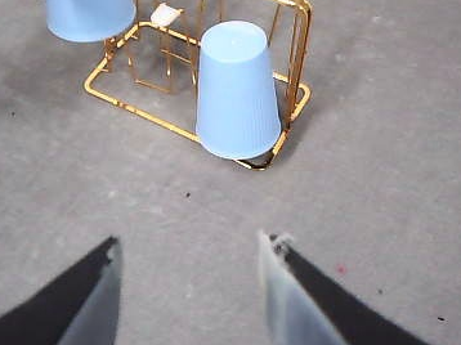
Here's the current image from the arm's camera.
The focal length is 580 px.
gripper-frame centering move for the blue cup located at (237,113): 1.2 in to the right / 3.5 in down.
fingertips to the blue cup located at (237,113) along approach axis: 14.6 in.
